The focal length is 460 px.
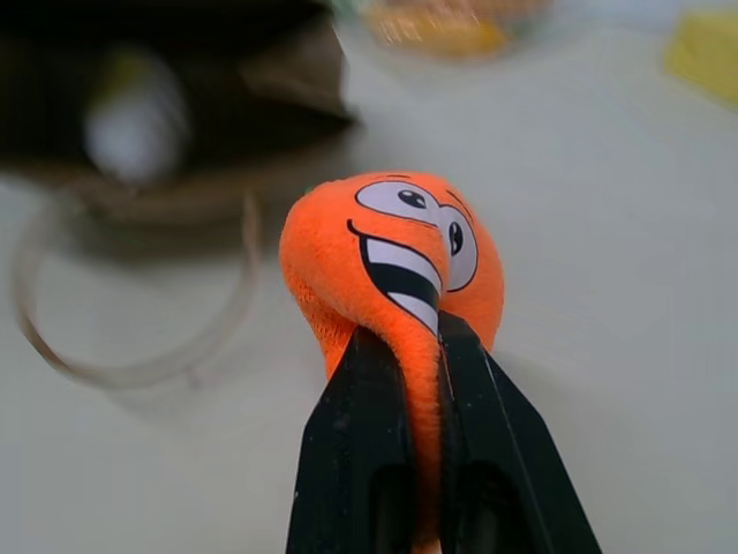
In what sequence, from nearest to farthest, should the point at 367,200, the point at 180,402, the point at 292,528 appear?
the point at 292,528 < the point at 367,200 < the point at 180,402

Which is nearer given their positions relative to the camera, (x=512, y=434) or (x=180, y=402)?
(x=512, y=434)

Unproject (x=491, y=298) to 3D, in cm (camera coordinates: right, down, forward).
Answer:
(3.7, 0.6, 12.9)

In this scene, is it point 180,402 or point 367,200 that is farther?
point 180,402

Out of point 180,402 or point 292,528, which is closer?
point 292,528

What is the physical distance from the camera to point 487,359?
2.75 inches

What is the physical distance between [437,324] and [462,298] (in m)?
0.044

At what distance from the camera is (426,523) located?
2.47 inches

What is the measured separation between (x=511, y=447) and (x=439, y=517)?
0.58 inches

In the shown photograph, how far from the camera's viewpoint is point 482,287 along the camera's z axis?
126 millimetres

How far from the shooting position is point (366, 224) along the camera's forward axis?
0.090 m

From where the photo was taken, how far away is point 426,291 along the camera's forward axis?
0.262 ft

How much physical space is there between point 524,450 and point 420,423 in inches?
0.56

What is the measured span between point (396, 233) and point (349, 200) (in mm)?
16

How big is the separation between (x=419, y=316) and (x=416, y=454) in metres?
0.021

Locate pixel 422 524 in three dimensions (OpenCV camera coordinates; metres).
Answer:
(0.008, 0.034, 0.063)

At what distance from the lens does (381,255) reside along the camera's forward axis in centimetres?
8.3

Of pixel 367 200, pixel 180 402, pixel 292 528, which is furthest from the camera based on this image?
pixel 180 402

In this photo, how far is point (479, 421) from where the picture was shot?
0.199 ft

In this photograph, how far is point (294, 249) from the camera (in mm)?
100

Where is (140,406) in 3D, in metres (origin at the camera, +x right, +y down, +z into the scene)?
(-0.093, 0.054, 0.187)

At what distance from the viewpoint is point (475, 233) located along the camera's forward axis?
12.5 centimetres

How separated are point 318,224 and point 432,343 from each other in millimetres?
37
